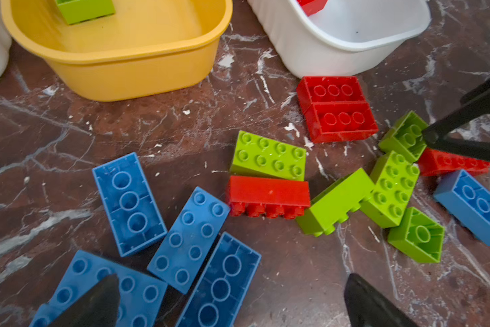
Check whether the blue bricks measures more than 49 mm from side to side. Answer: No.
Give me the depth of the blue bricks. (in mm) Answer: The depth is 164 mm.
